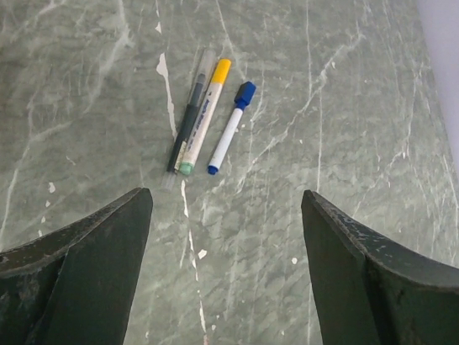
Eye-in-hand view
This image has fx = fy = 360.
Right now, the blue cap @ column 243, row 98 is 0.218m from the gripper tips.
In the left-right direction, the yellow cap @ column 223, row 65 is displaced from the claw by 0.013m to the left.
The range from the camera to the yellow cap @ column 223, row 65 is 0.351m.
